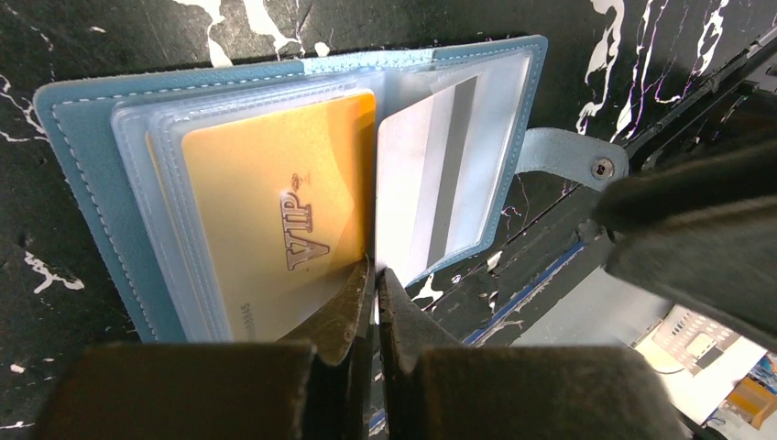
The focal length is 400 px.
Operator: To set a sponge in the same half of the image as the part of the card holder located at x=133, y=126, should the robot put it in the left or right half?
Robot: left
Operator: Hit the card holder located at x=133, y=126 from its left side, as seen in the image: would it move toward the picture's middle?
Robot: yes
